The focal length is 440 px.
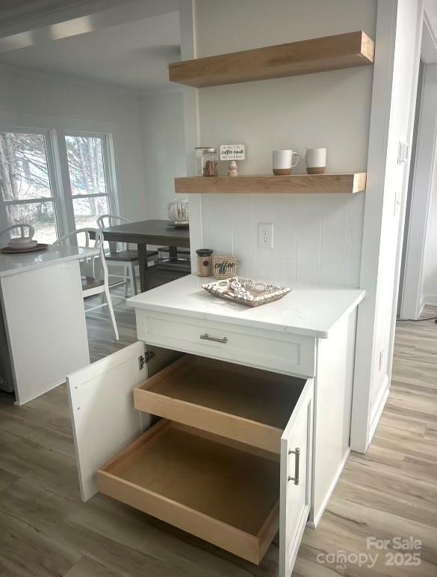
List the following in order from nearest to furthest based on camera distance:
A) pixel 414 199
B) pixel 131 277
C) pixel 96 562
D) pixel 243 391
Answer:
1. pixel 96 562
2. pixel 243 391
3. pixel 414 199
4. pixel 131 277

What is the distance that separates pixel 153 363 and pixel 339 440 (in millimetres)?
855

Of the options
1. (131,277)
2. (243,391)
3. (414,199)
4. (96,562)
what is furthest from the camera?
(131,277)

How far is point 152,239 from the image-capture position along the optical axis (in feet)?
11.3

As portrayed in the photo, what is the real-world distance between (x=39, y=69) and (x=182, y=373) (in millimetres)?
3810

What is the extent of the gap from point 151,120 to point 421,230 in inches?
146

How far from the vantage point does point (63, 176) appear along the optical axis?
4797mm

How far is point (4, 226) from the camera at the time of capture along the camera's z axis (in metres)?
4.26

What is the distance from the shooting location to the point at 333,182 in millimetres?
1571

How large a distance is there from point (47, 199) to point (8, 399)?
2707 mm

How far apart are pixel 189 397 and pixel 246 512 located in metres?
0.47

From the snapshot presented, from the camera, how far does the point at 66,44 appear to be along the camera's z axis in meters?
3.50

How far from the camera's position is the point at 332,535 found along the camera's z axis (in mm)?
1584

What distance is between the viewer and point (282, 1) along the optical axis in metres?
1.71

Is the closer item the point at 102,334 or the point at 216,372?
the point at 216,372

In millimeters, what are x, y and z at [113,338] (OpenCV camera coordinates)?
(-844, 404, 3541)

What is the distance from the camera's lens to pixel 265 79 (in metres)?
1.83

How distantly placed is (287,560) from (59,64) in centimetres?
445

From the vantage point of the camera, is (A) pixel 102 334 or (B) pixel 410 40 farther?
(A) pixel 102 334

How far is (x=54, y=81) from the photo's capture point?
181 inches

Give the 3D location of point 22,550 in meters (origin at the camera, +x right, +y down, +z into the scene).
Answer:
(-0.70, 0.93, 1.57)

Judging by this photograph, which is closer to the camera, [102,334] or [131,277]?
[102,334]

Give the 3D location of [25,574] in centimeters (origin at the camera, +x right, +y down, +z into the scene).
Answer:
(-65, 96, 147)
